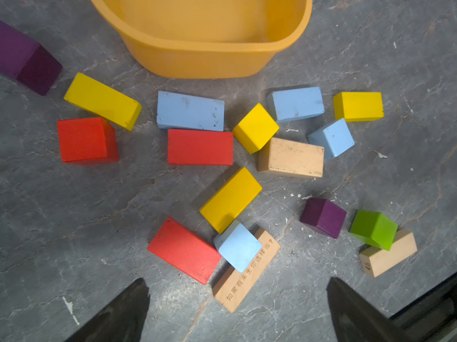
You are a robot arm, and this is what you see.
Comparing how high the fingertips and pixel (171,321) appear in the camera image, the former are higher.
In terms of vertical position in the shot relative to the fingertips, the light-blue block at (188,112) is further up.
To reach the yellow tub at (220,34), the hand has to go left.
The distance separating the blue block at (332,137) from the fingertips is 166 millimetres.
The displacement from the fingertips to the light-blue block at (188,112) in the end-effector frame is 45 millimetres to the left, 55 millimetres up and 118 millimetres forward.
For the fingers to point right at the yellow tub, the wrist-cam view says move up.
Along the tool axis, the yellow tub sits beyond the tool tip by 175 millimetres.
